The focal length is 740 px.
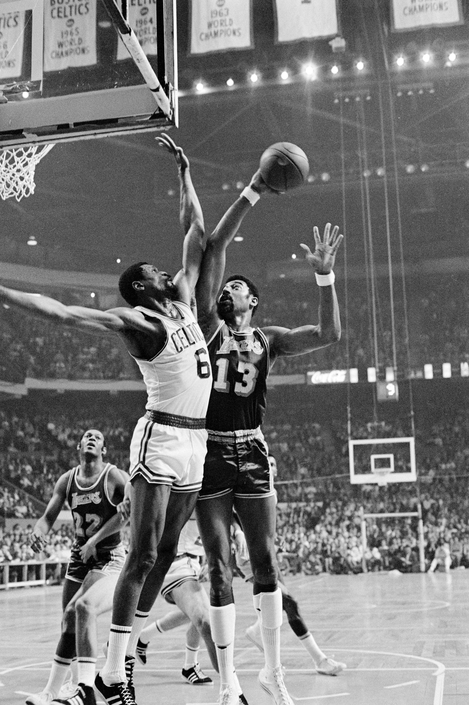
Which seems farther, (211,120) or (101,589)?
(211,120)

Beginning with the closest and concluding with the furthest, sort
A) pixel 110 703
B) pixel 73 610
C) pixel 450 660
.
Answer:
pixel 110 703
pixel 73 610
pixel 450 660

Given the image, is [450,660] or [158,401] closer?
[158,401]

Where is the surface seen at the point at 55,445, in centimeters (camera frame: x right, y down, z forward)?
(-609, 317, 2523)

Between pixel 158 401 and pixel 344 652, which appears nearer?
pixel 158 401

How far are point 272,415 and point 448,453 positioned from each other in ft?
20.5

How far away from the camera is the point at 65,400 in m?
26.4

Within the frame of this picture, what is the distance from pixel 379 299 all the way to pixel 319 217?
3.67m

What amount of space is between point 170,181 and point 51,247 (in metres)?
4.91

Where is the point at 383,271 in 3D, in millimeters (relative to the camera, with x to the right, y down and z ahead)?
(5389, -2938, 26875)

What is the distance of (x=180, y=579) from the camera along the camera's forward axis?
5.84m

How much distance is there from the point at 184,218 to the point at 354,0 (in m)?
15.1

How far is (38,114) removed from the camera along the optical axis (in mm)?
5453

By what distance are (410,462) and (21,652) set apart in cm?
1681

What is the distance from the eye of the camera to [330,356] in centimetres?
2673

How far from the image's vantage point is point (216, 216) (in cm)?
2545

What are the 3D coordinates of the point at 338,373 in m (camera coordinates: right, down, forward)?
(3.66, 0.74, 26.03)

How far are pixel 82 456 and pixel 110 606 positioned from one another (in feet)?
3.60

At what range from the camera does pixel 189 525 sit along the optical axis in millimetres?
6441

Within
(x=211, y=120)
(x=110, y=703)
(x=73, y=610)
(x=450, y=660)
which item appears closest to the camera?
(x=110, y=703)

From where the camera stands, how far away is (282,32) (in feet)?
43.1

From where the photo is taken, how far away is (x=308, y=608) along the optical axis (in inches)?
456

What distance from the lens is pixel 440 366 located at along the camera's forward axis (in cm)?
2577
